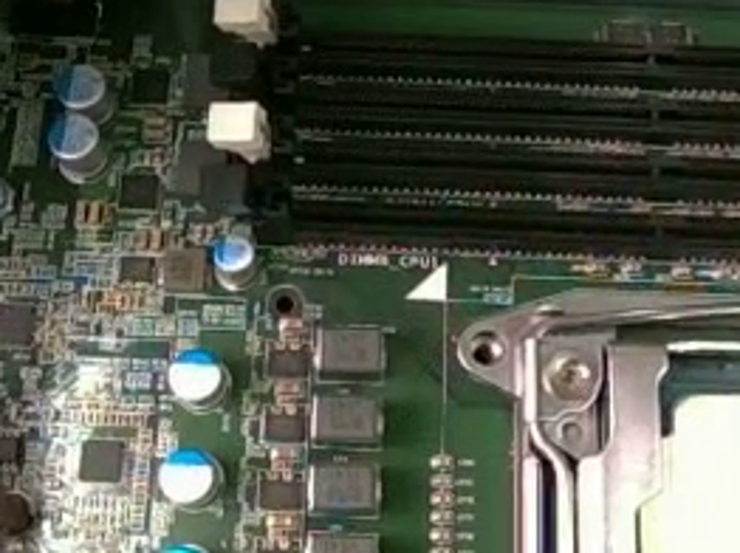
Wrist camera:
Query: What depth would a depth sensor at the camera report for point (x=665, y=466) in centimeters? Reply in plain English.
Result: About 16.7 cm from the camera.
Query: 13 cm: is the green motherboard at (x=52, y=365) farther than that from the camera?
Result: Yep.
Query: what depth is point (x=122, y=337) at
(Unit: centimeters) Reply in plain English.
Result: Roughly 17.8 cm from the viewpoint.
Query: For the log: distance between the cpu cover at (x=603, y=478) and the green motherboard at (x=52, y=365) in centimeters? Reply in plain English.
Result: It's about 8.7 cm.
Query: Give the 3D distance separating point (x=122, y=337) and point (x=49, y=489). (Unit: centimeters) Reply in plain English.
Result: About 2.6 cm.
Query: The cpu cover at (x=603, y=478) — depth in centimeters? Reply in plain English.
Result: 16.7 cm or so.
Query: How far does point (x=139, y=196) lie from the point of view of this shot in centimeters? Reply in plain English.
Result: 18.4 cm, roughly.
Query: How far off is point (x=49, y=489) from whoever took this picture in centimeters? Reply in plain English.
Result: Its depth is about 17.2 cm.
